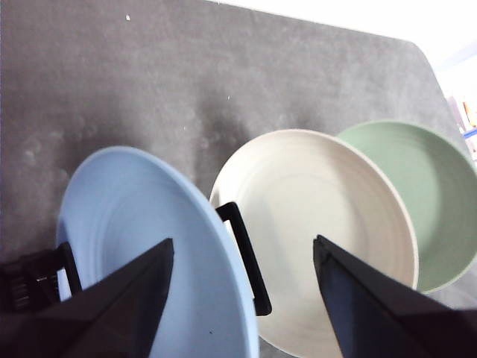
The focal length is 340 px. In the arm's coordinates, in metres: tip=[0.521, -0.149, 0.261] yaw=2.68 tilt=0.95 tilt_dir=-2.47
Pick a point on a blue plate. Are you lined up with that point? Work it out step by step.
Blue plate: pixel (127, 201)
Spot straight below the gripper: (111, 317)
Offset right in the picture: about -0.024 m (measured in the arm's xy plane; from this camera angle, the point appears right of the landing spot)
Offset up in the picture: about 0.064 m
Picture right, in the arm's axes = (cos(yaw), sin(yaw)) = (cos(2.68), sin(2.68)) = (-0.895, 0.445)
Picture up, in the arm's axes = (-sin(yaw), cos(yaw)) = (-0.445, -0.895)
Move = offset right * picture right + offset up * picture up = -0.024 * (-0.895, 0.445) + 0.064 * (-0.445, -0.895) = (-0.007, -0.068) m
New position = tip + move = (0.521, -0.149) + (-0.007, -0.068) = (0.514, -0.217) m
Length of the move = sqrt((-0.007)^2 + (-0.068)^2) = 0.068 m
Lined up (within 0.02 m)? 0.068 >= 0.02, so no
